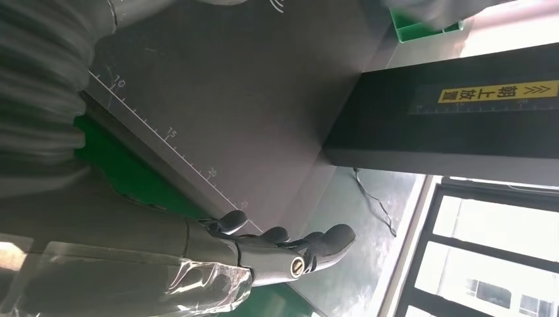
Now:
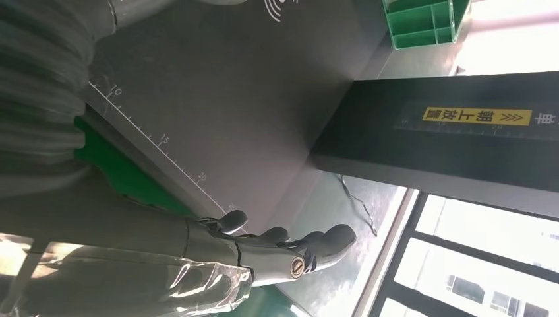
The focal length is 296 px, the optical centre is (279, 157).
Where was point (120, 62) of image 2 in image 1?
[122, 51]
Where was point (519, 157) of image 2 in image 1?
[551, 129]
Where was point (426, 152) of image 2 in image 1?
[447, 135]
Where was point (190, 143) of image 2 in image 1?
[199, 137]
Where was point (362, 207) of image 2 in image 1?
[379, 206]
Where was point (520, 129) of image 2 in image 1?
[548, 101]
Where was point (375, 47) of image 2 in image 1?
[380, 40]
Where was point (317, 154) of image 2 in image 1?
[330, 148]
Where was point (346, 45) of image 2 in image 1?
[351, 37]
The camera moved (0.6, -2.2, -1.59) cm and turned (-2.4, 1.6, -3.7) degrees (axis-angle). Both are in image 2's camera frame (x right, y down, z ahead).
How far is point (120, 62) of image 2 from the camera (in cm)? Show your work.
Match in image 1: (122, 51)
Lens distortion: small
With the camera's turn undone = (122, 51) rotated by (2.4, -1.6, 3.7) degrees = (116, 24)
Shift in y = 24 - 62 = -38 px
Pixels from centre = 24 - 157 = -133 px
Depth = (focal length · move down - pixels from centre · move ahead) / shift = (296 · (-2.2) - (-133) · (-1.59)) / (-38) = (-651.2 - 211.47) / (-38) = -862.67 / (-38) = 22.7 cm
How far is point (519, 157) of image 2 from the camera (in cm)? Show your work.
Match in image 1: (551, 129)
Lens distortion: small
With the camera's turn undone = (551, 129) rotated by (2.4, -1.6, 3.7) degrees = (539, 134)
Shift in y = 134 - 157 = -23 px
Pixels from centre = 134 - 157 = -23 px
Depth = (focal length · move down - pixels from centre · move ahead) / shift = (296 · (-2.2) - (-23) · (-1.59)) / (-23) = (-651.2 - 36.57) / (-23) = -687.77 / (-23) = 29.9 cm
